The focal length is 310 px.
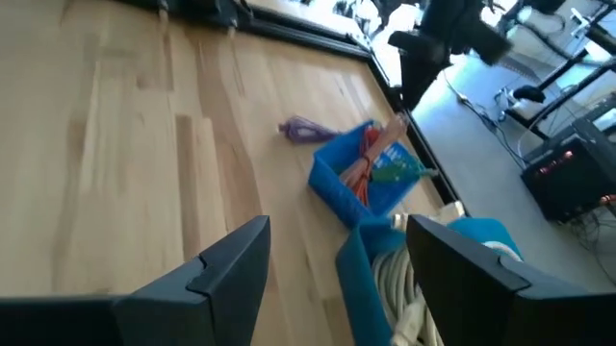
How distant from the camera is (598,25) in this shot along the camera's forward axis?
2611mm

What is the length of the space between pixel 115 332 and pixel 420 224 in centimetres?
8.2

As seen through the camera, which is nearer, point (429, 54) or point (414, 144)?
point (429, 54)

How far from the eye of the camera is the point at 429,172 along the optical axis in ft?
1.411

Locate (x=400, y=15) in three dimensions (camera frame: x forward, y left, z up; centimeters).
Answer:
(344.8, -95.8, 173.6)

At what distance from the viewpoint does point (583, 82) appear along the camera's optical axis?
273.2 cm

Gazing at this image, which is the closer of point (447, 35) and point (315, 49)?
point (447, 35)

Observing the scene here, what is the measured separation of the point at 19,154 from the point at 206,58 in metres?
0.272

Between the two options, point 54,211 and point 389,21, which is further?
point 389,21

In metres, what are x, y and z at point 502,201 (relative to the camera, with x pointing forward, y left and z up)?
(2.281, -1.383, -0.215)

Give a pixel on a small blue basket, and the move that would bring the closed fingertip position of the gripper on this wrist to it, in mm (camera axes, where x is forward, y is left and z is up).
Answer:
(336, 187), offset (268, -16, 0)

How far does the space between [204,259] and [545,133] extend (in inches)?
151.17

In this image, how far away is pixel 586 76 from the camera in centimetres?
279.5

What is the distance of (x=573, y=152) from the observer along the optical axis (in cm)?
233.3

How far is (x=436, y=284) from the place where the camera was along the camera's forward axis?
0.282 ft

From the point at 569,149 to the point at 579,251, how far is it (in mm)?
765

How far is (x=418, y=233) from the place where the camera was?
0.316 feet

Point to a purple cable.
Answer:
[307,129]

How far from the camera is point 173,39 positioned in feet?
1.541
